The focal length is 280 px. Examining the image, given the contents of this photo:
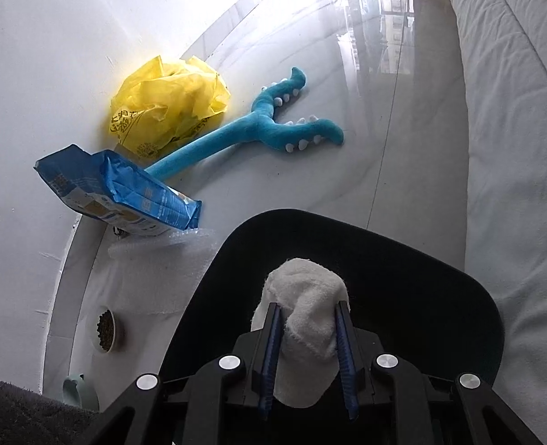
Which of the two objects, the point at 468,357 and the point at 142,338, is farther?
the point at 142,338

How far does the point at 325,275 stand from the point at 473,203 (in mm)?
213

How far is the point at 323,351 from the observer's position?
10.2cm

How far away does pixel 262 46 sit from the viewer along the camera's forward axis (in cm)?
82.5

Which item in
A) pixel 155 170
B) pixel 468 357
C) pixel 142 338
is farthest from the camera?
pixel 155 170

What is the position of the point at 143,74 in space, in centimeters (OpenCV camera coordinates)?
(-36.6, -40.2, 61.8)

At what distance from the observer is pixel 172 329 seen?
0.51 m

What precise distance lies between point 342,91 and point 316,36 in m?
0.33

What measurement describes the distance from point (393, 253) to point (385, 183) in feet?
1.17

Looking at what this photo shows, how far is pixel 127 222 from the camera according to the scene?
1.565ft

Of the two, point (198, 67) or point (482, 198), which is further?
point (198, 67)

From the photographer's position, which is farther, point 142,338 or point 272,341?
point 142,338

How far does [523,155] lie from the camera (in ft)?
0.41

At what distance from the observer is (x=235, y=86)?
76.1 centimetres

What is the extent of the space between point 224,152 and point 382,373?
0.64 metres

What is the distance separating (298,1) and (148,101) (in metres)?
0.85

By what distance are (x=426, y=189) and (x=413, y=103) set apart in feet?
0.77

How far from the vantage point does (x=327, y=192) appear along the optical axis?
520 millimetres

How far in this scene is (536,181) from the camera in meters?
0.11

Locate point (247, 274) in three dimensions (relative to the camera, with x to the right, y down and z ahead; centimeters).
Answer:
(-2.2, 4.3, 22.5)

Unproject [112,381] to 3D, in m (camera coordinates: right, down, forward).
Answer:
(-0.417, 0.382, 0.521)

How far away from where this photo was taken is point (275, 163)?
0.59 metres

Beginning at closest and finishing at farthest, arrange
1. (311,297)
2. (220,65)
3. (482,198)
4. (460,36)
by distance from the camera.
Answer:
(311,297)
(482,198)
(460,36)
(220,65)
